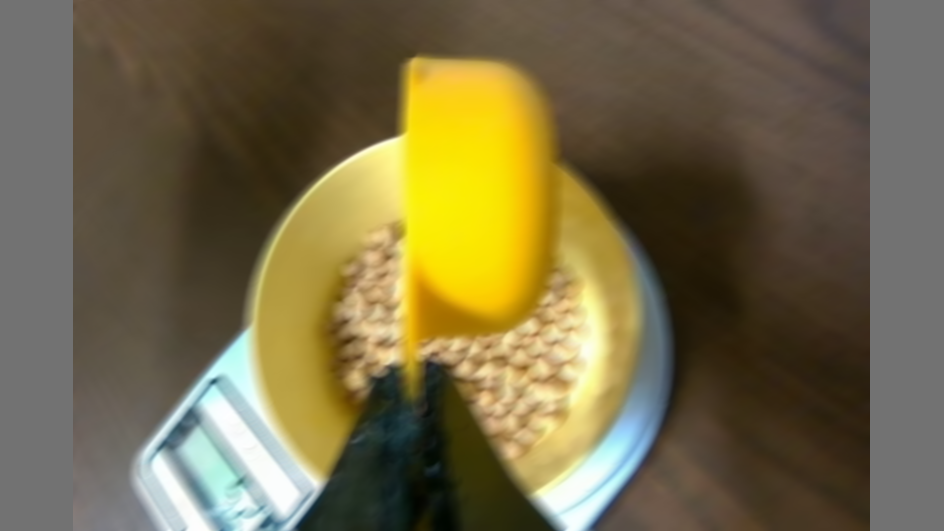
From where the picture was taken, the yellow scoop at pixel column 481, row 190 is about 10.1 centimetres away.
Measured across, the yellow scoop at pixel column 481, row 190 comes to 3.0 centimetres.
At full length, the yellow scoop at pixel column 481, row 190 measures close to 5.7 centimetres.
